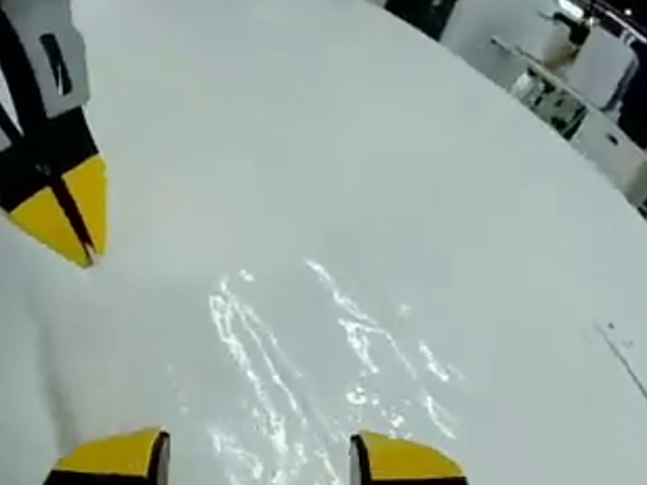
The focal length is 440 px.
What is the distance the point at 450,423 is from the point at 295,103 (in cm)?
40.9

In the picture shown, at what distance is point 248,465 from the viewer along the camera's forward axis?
0.672 feet

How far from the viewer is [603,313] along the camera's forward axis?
45.0 cm

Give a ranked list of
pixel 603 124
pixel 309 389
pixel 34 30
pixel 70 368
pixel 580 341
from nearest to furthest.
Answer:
pixel 34 30, pixel 70 368, pixel 309 389, pixel 580 341, pixel 603 124

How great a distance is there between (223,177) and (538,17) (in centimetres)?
229.4

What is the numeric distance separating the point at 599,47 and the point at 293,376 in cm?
221.0

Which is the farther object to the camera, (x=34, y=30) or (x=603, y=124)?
(x=603, y=124)

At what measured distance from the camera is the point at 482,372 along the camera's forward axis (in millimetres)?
316

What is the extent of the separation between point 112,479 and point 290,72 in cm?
61.0

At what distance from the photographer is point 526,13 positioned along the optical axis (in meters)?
2.013

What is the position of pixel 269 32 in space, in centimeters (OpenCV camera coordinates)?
(-8.8, -37.9, 73.2)

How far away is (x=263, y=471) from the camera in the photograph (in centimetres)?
20.5

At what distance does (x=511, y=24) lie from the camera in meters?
2.147

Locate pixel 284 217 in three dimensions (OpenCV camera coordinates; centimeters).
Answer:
(-3.2, -2.0, 36.0)

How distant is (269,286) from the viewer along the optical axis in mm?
300

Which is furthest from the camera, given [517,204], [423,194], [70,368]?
[517,204]

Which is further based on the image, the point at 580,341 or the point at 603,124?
the point at 603,124

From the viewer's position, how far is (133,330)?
0.765ft

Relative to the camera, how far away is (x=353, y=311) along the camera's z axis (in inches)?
12.31

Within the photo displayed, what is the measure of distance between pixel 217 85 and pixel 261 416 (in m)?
0.405

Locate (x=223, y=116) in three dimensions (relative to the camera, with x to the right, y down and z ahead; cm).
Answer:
(-10.3, -13.3, 44.4)

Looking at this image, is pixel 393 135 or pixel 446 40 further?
pixel 446 40

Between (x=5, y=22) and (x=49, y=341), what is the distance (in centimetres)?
16.7
